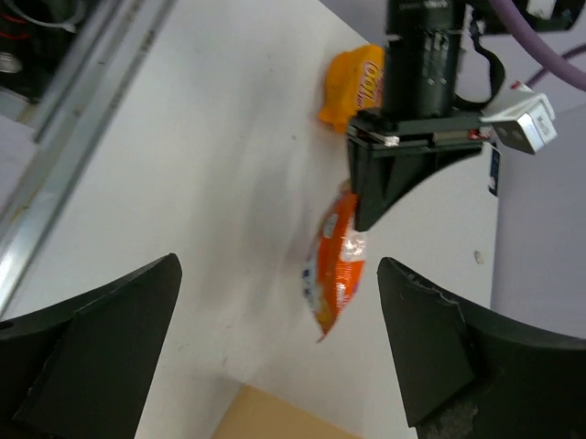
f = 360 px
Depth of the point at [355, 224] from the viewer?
313 millimetres
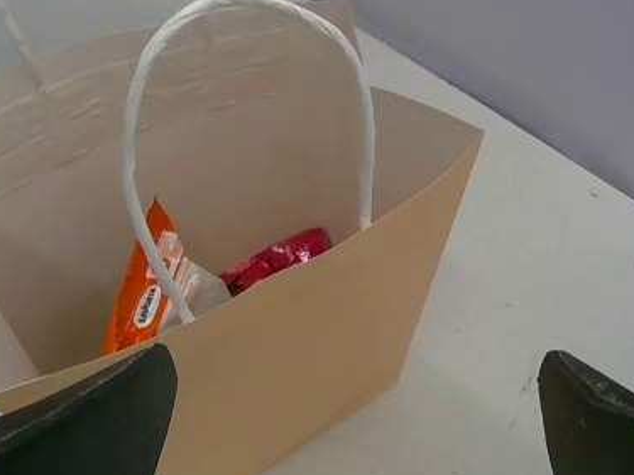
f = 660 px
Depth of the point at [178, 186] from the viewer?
372 millimetres
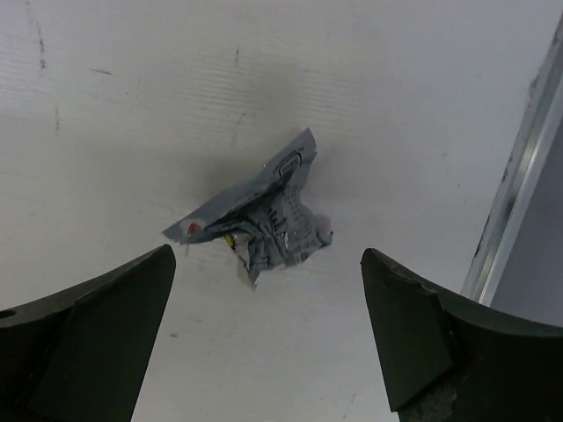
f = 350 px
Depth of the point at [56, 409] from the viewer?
76 millimetres
